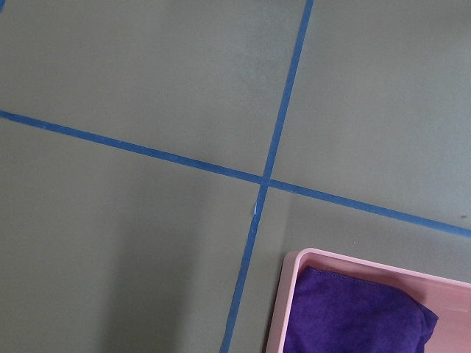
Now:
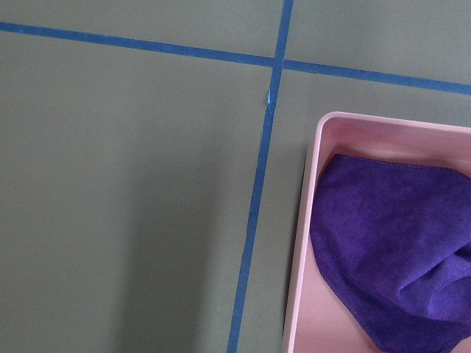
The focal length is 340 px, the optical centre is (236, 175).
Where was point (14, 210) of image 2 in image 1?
[8, 291]
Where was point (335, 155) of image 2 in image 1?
[307, 267]
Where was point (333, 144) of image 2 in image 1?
[306, 259]
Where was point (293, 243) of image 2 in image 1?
[265, 341]
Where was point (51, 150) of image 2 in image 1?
[53, 237]
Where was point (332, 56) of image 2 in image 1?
[309, 180]
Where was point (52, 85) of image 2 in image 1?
[63, 178]
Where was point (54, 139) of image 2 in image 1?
[58, 227]
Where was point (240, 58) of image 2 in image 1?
[233, 173]
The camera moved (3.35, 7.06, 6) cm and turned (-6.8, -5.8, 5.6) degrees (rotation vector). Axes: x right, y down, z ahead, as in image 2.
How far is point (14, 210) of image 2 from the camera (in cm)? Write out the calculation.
Same point in image 1: (8, 291)
Lens distortion: small
Without the rotation = (8, 291) rotated by (6.8, 5.8, -5.6) degrees = (71, 260)
Disparity in x = 71 − 14 = 57 px
Pixels from centre = 71 − 236 = -165 px
Depth = (focal length × move right − pixels from centre × move ahead) ÷ disparity = (340 × 3.35 − (-165) × 6) ÷ 57 = (1139 − (-990)) ÷ 57 = 2129 ÷ 57 = 37.4 cm
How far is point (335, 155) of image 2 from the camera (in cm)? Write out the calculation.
Same point in image 1: (307, 267)
Lens distortion: small
Without the rotation = (307, 267) rotated by (6.8, 5.8, -5.6) degrees = (348, 218)
Disparity in y = 218 − 155 = 63 px
Pixels from centre = 218 − 175 = 43 px
Depth = (focal length × move down − pixels from centre × move ahead) ÷ disparity = (340 × 7.06 − 43 × 6) ÷ 63 = (2400.4 − 258) ÷ 63 = 2142.4 ÷ 63 = 34.0 cm
